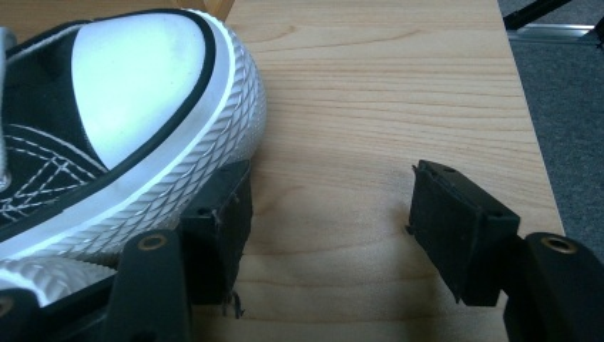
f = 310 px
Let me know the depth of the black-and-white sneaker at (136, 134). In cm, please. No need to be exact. The camera is 8 centimetres from the black-and-white sneaker at (136, 134).
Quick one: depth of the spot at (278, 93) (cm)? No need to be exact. About 14 centimetres.
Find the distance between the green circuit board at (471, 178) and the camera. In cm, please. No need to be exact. I'd need a view that shows the green circuit board, and this one doesn't.
